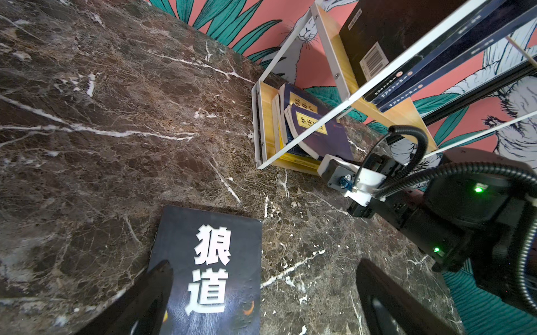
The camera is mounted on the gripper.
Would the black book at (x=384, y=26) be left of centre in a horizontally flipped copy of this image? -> yes
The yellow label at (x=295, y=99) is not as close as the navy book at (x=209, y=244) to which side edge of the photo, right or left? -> left
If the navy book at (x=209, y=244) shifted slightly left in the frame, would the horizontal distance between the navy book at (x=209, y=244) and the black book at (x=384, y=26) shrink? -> no
